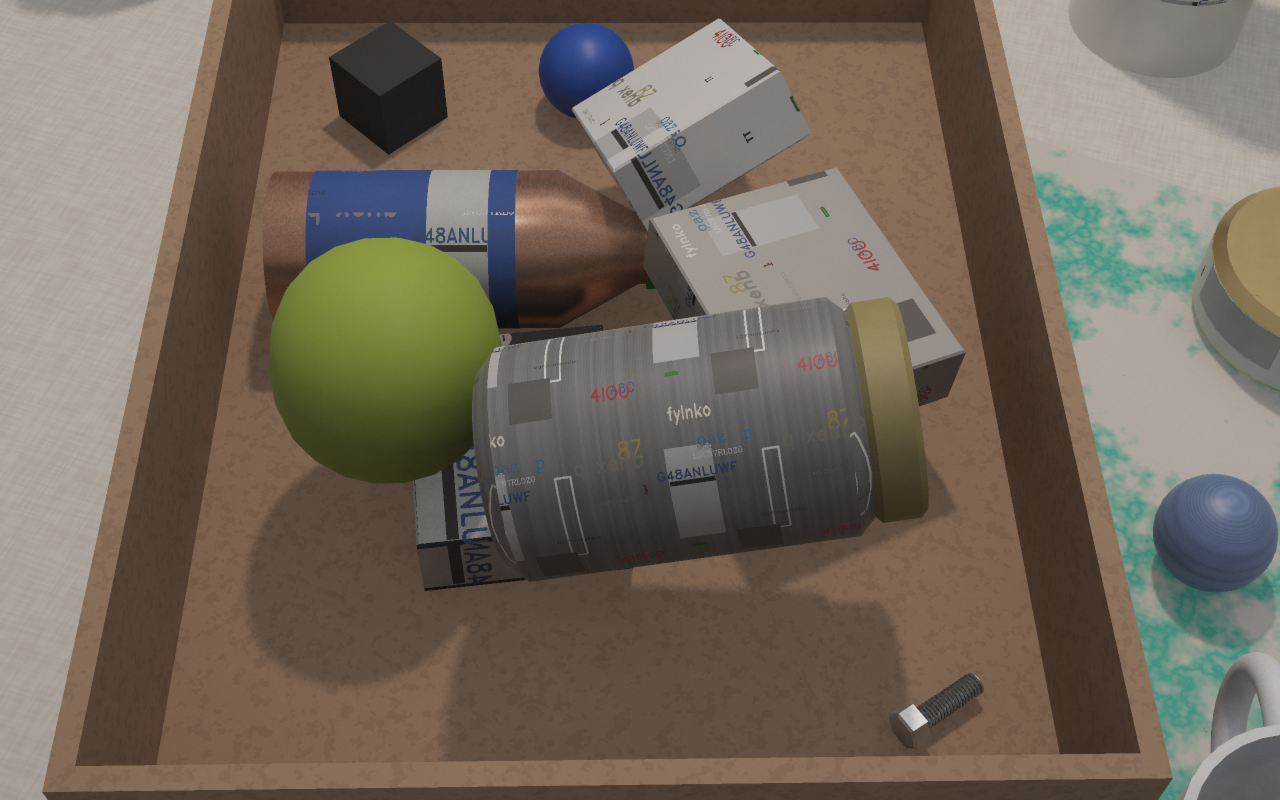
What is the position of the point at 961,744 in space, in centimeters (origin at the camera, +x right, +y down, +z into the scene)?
(10.3, 11.0, 51.1)

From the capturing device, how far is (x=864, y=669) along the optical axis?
20.72 inches

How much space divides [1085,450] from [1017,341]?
75 mm

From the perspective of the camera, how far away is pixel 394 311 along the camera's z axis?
47.9 cm

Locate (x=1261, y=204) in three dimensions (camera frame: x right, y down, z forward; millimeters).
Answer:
(237, -75, 611)

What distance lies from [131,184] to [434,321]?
0.780 ft

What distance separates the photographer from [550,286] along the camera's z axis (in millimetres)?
571

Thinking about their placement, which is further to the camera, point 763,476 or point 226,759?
point 226,759

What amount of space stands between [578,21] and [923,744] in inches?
14.53

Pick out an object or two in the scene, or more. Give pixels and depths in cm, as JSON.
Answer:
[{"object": "box", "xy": [691, 121], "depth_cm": 56.0}, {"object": "bottle", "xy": [474, 217], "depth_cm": 56.7}]

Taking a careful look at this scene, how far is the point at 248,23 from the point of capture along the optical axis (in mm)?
641

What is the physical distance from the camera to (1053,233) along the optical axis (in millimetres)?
648

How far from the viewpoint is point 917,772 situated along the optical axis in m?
0.428

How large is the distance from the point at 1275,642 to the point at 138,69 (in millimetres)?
514

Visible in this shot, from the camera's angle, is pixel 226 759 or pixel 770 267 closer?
pixel 226 759

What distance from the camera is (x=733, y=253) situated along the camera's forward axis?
21.67 inches

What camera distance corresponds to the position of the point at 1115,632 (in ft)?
1.490

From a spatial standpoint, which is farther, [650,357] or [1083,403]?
[1083,403]
